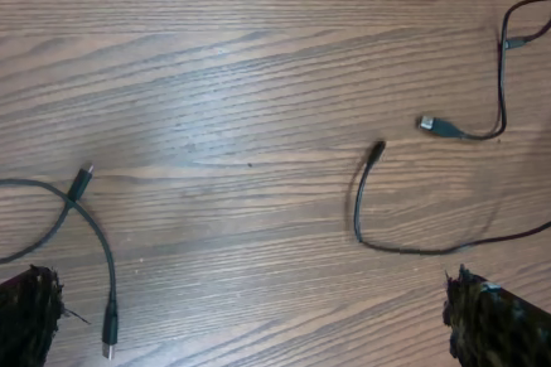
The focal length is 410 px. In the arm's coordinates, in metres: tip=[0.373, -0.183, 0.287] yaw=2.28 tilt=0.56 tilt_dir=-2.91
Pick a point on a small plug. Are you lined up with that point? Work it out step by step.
Small plug: pixel (436, 126)
Spot straight below the gripper: (171, 193)
Gap right in the picture ≈ 0.283 m
Gap up in the picture ≈ 0.069 m
Picture right, in the arm's axes = (cos(yaw), sin(yaw)) = (cos(2.28), sin(2.28)) = (-0.651, 0.759)
Picture up, in the arm's axes = (-sin(yaw), cos(yaw)) = (-0.759, -0.651)
Move = gap right × picture right + gap up × picture up = 0.283 × (-0.651, 0.759) + 0.069 × (-0.759, -0.651) = (-0.237, 0.170) m
Goal = tip + move = (0.373, -0.183) + (-0.237, 0.170) = (0.136, -0.013) m
Distance to move = √((-0.237)² + 0.170²) = 0.292 m
Lined up (within 0.02 m)? 0.292 ≥ 0.02, so no
